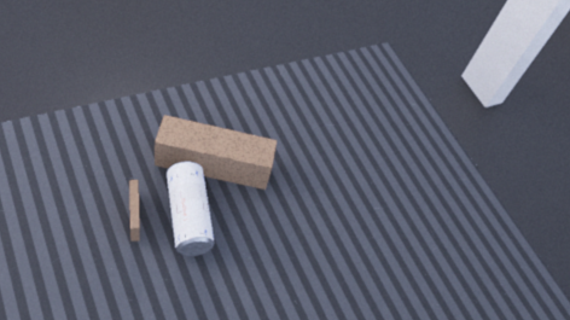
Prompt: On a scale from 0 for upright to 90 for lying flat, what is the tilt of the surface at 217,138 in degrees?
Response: 90 degrees

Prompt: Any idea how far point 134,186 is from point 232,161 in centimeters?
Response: 14.7 centimeters

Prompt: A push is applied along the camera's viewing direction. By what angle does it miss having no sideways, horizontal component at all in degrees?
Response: 37 degrees

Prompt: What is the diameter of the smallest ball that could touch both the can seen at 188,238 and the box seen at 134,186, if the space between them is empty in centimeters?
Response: 4.3 centimeters

